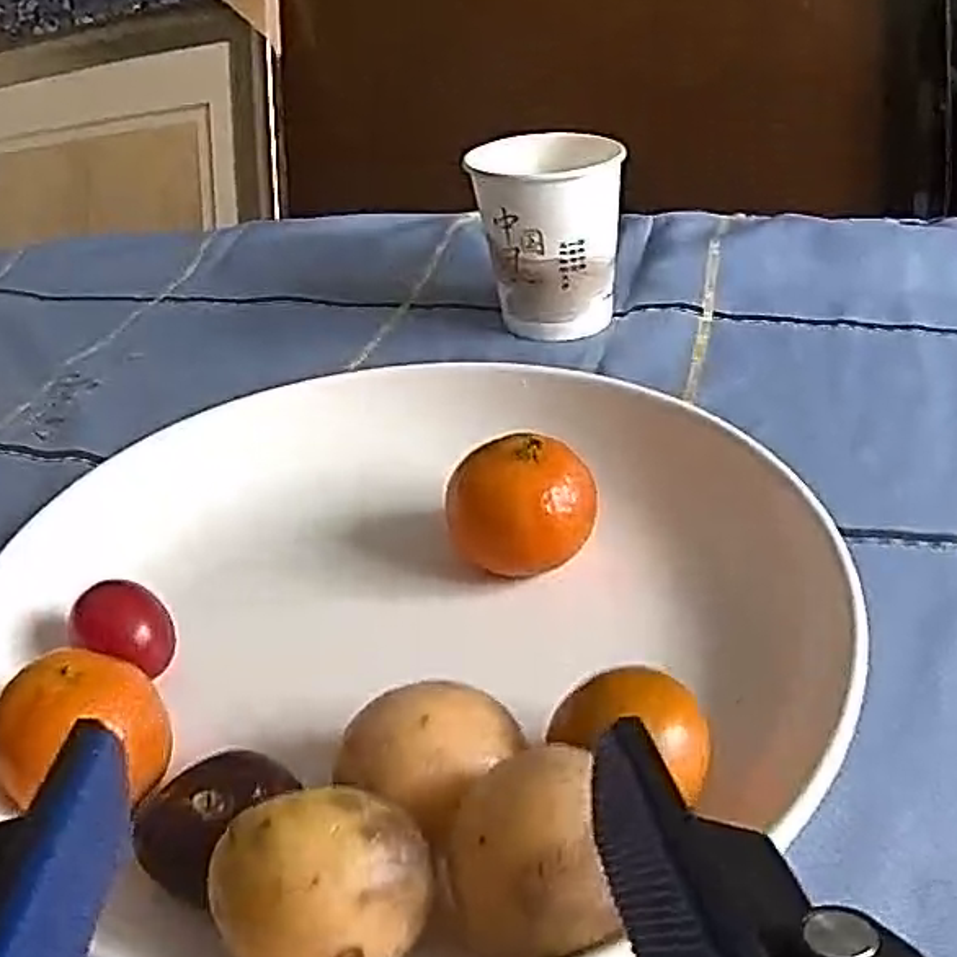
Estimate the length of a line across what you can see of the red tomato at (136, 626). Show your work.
Actual size ≈ 3.1 cm
Edge pixels: (77, 600), (176, 644)
Apparent size = √((176 − 77)² + (644 − 600)²) = 108 px
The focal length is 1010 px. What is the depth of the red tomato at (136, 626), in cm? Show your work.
Depth = focal length × actual size / apparent size = 1010 × 3.1 / 108 = 29.0 cm
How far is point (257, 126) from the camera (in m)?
1.280
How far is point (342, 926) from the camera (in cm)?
17.7
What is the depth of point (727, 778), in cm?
22.1
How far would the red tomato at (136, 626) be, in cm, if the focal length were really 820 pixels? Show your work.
Depth = focal length × actual size / apparent size = 820 × 3.1 / 108 = 23.5 cm
